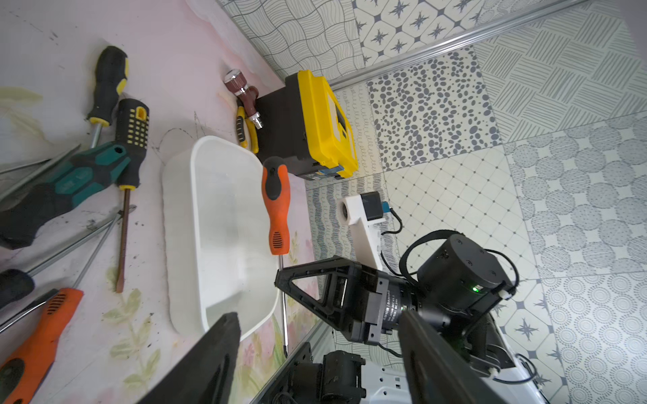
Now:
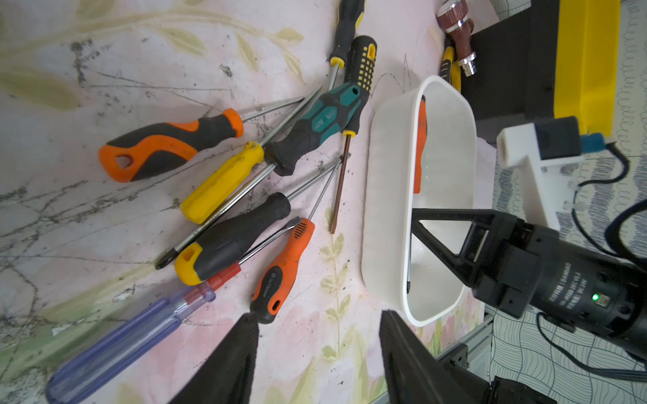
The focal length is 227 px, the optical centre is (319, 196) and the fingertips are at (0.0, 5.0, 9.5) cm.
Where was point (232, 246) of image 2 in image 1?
out of view
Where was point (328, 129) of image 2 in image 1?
[84, 189]
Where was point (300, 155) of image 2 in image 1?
[44, 220]
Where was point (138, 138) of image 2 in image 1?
out of view
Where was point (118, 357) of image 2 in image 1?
out of view
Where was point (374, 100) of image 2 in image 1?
[162, 152]
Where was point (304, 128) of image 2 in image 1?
[44, 193]
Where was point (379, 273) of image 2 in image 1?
[186, 314]
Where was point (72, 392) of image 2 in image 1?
out of view
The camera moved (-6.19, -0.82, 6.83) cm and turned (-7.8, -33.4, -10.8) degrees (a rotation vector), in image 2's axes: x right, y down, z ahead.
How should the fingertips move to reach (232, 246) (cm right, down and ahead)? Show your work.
In image 1: out of view, so can't triangulate
Depth by eye ≈ 15.1 cm
Right of the camera ≈ -5.8 cm
Down from the camera ≈ 3.1 cm
From the fingertips = (right, down, depth) − fingertips = (-5.8, 3.1, 15.1) − (0.0, 5.0, 9.5) = (-5.8, -1.9, 5.6) cm
Between the fingers? no
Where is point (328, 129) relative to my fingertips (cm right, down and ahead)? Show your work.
In image 1: (84, 189)
Lens distortion: small
Without the rotation = (84, 189) rotated by (7.8, 33.4, 10.8) degrees = (272, 142)
Disparity in x = 272 − 328 = -56 px
Pixels from centre = 272 − 319 = -47 px
Depth = (focal length × move right − pixels from centre × move ahead) / disparity = (227 × (-6.19) − (-47) × 6.83) / (-56) = (-1405.13 − (-321.01)) / (-56) = -1084.12 / (-56) = 19.4 cm
Right of the camera ≈ 0.8 cm
Down from the camera ≈ -5.4 cm
From the fingertips = (right, down, depth) − fingertips = (0.8, -5.4, 19.4) − (0.0, 5.0, 9.5) = (0.8, -10.4, 9.9) cm
Between the fingers? no
